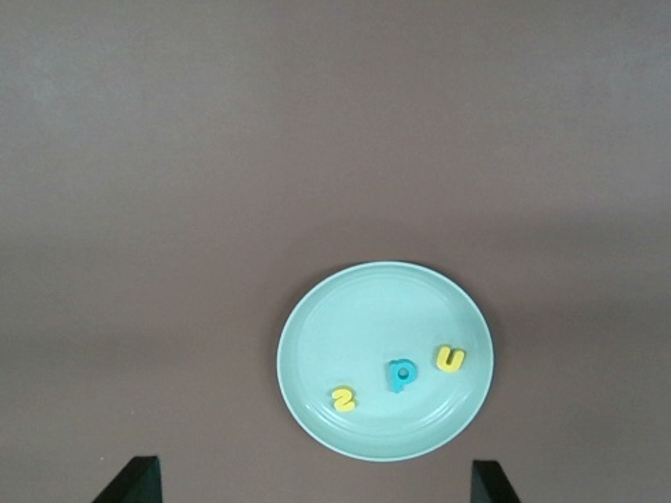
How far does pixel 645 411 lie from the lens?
505 millimetres

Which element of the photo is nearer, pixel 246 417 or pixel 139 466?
pixel 139 466

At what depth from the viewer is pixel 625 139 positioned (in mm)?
455

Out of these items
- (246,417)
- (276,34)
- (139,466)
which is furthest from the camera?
(246,417)

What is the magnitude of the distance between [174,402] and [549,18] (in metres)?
0.485

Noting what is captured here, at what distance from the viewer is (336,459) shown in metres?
0.528

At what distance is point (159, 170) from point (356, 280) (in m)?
0.198

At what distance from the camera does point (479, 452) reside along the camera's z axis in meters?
0.520

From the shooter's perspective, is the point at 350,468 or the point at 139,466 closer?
the point at 139,466

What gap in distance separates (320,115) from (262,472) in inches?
13.98

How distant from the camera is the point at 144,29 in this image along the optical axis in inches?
17.84

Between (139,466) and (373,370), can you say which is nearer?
(139,466)

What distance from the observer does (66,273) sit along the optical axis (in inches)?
19.64

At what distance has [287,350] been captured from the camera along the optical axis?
0.490 meters

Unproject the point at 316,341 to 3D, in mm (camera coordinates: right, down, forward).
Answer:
(-18, 85, 497)

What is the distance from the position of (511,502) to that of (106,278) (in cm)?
45.8

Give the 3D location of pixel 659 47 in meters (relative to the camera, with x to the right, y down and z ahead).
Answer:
(0.271, -0.171, 0.439)

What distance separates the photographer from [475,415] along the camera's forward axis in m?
0.513

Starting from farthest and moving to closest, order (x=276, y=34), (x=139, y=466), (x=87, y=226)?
(x=87, y=226)
(x=276, y=34)
(x=139, y=466)

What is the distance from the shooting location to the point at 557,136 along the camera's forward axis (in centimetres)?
45.7

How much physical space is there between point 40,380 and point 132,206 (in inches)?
7.96

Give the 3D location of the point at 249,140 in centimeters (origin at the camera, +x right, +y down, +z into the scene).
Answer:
(-7.4, -9.6, 46.8)
